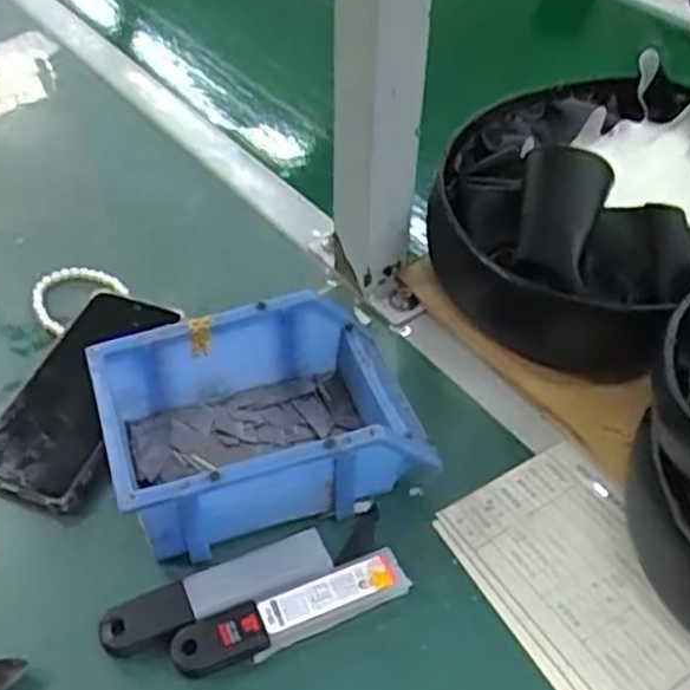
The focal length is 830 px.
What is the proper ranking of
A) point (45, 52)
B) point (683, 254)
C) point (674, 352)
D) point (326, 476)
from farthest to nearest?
point (45, 52), point (683, 254), point (326, 476), point (674, 352)

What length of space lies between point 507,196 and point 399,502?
21.6cm

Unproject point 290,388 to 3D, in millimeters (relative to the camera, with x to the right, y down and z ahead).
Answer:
(-37, 28, 547)

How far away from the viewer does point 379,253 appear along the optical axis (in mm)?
595

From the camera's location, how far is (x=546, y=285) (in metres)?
0.523

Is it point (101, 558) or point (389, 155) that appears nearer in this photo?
point (101, 558)

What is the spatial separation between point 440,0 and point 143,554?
4.695 feet

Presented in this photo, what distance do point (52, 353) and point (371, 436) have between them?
249 millimetres

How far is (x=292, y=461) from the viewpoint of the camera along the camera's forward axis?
436mm

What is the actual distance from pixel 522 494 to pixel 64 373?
0.977 feet

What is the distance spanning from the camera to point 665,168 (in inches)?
24.74

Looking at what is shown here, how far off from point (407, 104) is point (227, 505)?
26.4cm

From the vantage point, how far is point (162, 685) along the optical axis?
16.66 inches

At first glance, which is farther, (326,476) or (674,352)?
(326,476)

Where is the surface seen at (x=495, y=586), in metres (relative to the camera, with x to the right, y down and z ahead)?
(0.082, 0.133, 0.467)

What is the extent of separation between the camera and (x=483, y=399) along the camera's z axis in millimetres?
569

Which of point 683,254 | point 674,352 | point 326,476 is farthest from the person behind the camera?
point 683,254

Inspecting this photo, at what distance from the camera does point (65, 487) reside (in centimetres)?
49.4

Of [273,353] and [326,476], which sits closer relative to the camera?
[326,476]

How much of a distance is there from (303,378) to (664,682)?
0.871 feet

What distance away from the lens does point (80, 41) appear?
36.62 inches

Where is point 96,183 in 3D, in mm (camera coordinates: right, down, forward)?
(-223, -145, 723)

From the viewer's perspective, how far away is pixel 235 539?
0.474 meters
